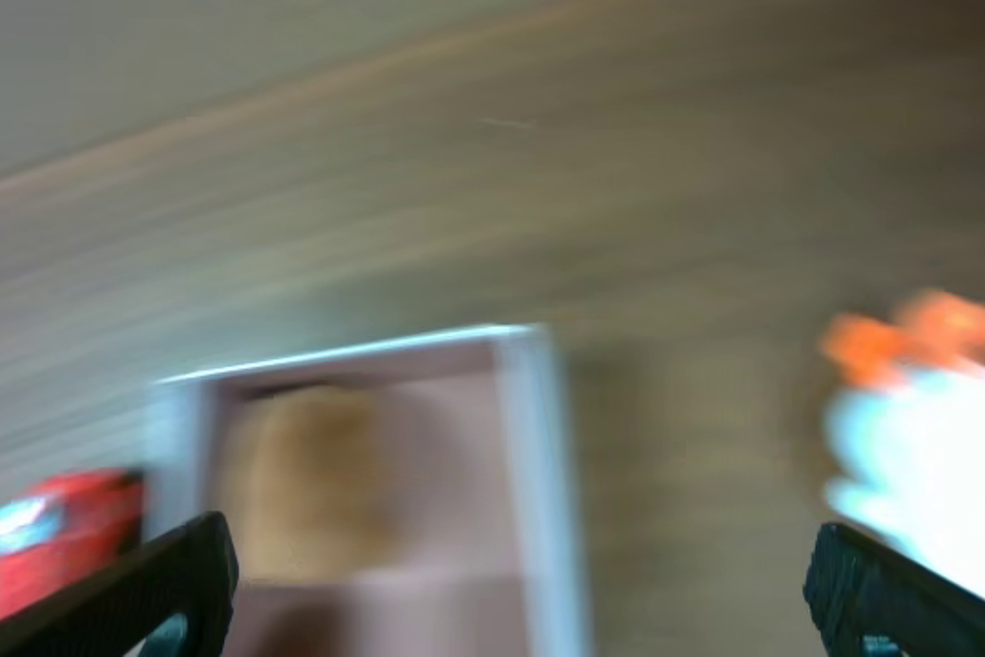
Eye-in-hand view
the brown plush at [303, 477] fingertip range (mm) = 238
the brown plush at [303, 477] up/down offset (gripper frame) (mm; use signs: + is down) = 122
